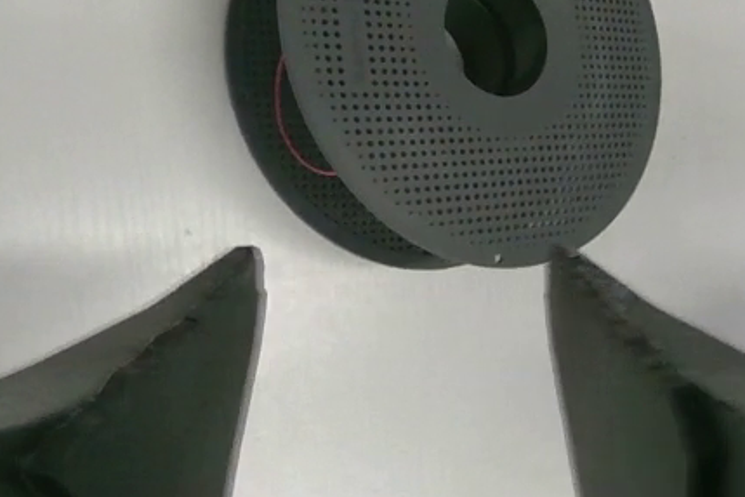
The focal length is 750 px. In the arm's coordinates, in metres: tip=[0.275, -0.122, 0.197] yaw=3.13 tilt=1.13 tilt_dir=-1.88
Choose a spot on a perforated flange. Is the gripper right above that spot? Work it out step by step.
Perforated flange: at (454, 150)
Spot straight below the gripper: (171, 298)
Error right in the image ≈ 0.089 m
Error up in the image ≈ 0.058 m
Image right, in the arm's axes = (cos(yaw), sin(yaw)) = (cos(3.13), sin(3.13)) = (-1.000, 0.012)
Image up, in the arm's axes = (-sin(yaw), cos(yaw)) = (-0.012, -1.000)
Move = error right × image right + error up × image up = 0.089 × (-1.000, 0.012) + 0.058 × (-0.012, -1.000) = (-0.090, -0.057) m
Goal = tip + move = (0.275, -0.122) + (-0.090, -0.057) = (0.185, -0.179) m
Distance to move = √((-0.090)² + (-0.057)²) = 0.107 m
Lined up (within 0.02 m)? 0.107 ≥ 0.02, so no
